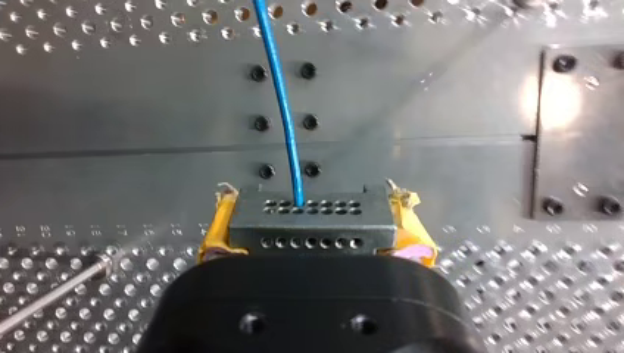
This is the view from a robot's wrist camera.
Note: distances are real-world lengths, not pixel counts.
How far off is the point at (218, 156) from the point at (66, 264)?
0.15 m.

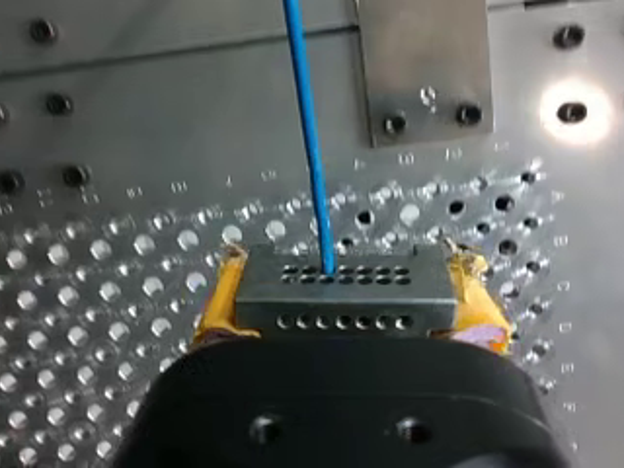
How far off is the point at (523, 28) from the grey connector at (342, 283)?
0.17 m.

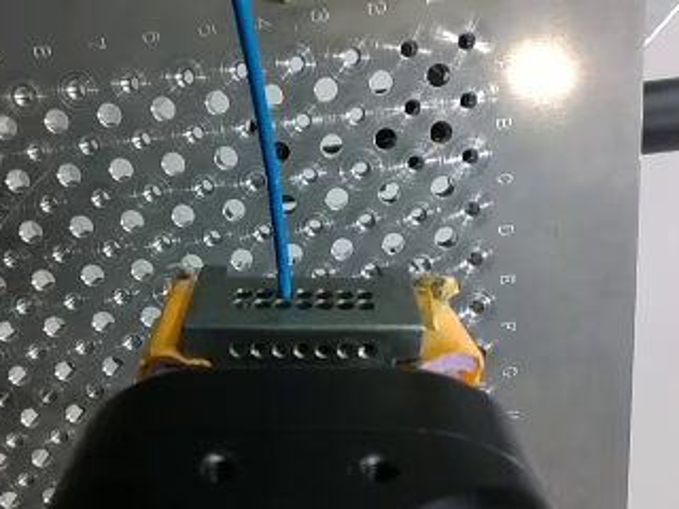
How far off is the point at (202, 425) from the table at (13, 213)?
0.21 m.

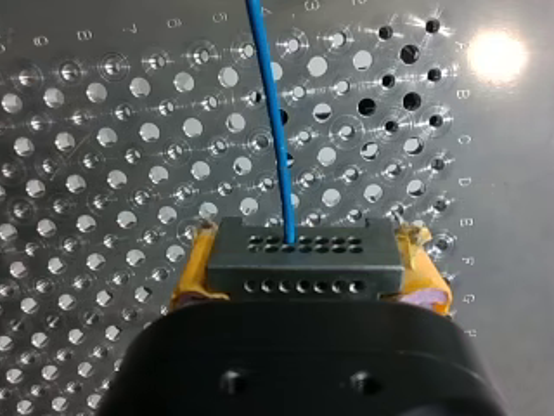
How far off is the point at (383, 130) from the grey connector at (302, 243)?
0.15 m.

